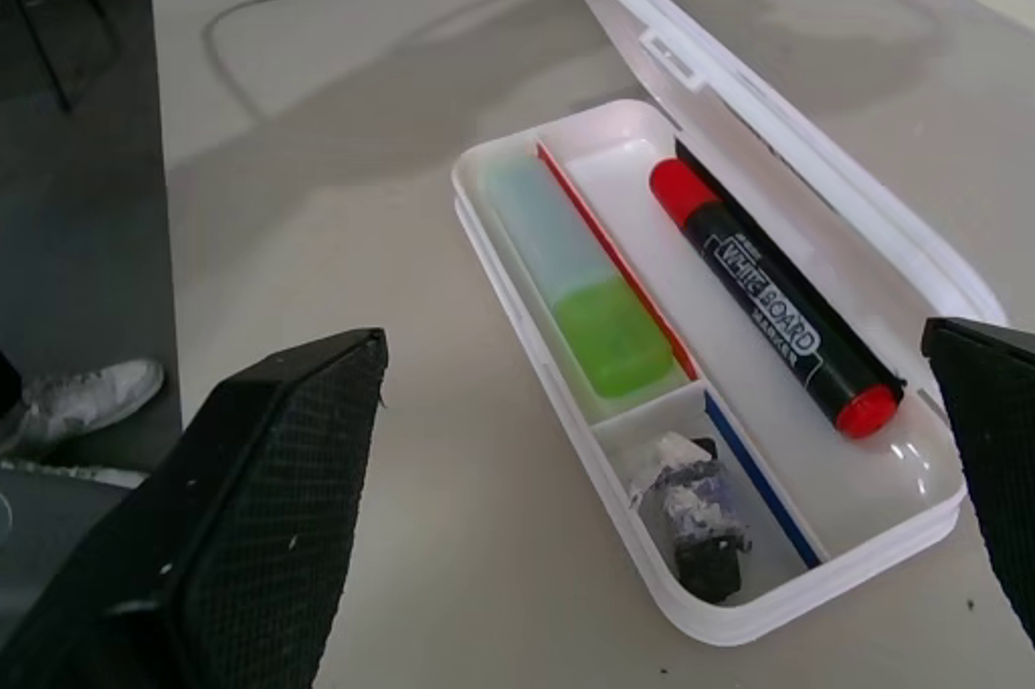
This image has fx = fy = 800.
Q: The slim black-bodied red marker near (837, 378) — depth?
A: Looks like 0.222 meters.
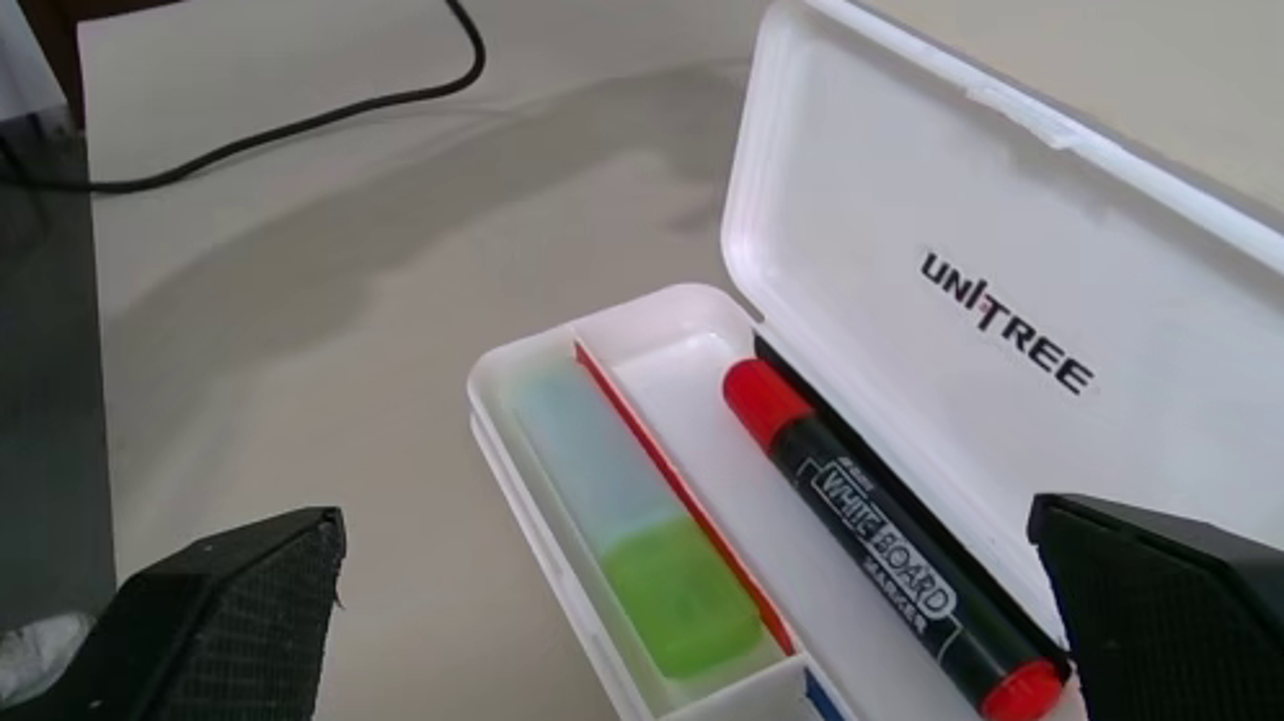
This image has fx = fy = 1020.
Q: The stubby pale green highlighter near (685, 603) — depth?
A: Looks like 0.232 meters.
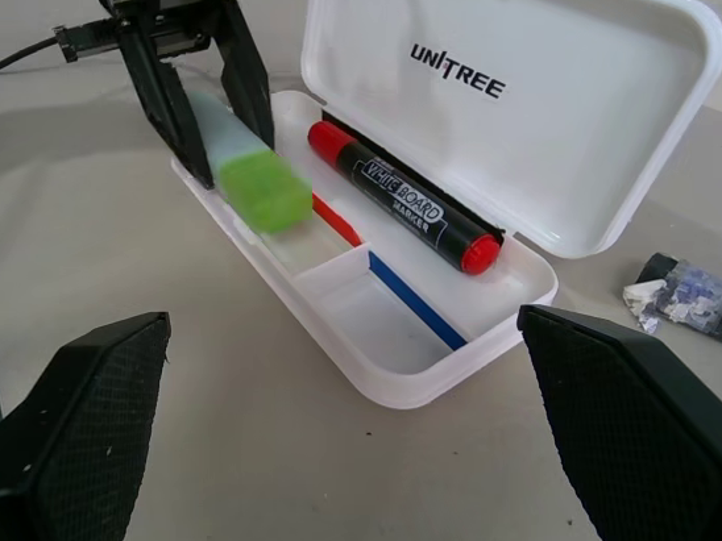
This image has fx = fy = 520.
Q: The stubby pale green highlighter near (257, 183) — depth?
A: Looks like 0.216 meters.
